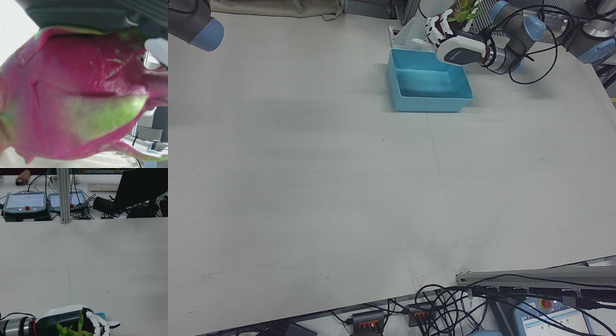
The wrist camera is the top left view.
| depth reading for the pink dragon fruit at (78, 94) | 9.2 cm. |
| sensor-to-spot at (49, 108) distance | 9.3 cm. |
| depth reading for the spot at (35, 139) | 9.9 cm. |
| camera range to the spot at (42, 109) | 9.4 cm. |
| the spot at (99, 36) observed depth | 9.5 cm. |
